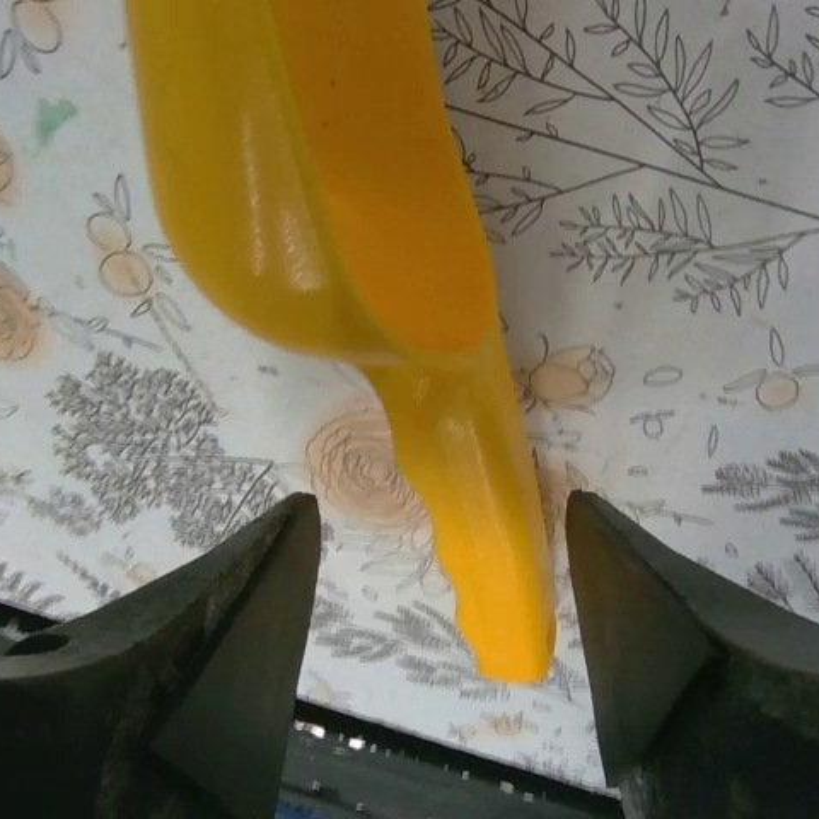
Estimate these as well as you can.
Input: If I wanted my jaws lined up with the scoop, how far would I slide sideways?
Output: 1.8 cm to the left
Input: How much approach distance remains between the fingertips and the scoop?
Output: 0.7 cm
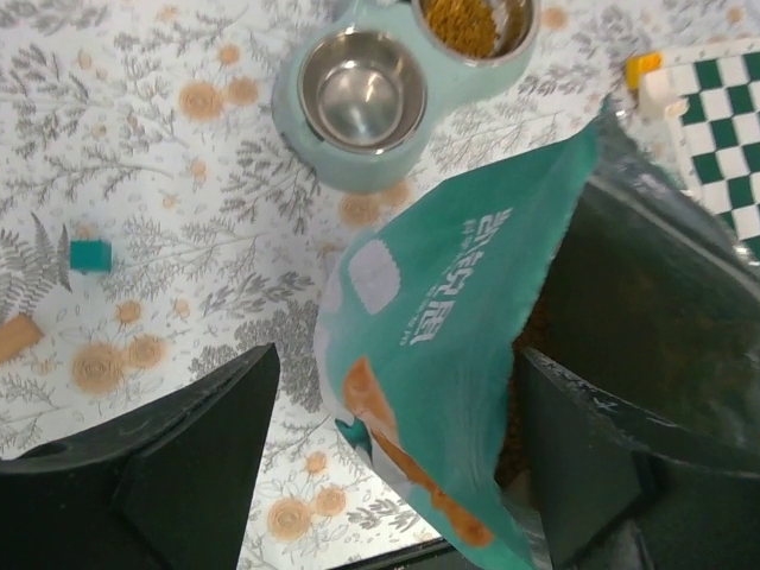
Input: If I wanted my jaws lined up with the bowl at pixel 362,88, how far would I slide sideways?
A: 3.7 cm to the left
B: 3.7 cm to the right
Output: A
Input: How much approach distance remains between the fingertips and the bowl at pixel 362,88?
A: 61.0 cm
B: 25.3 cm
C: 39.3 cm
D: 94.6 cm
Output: C
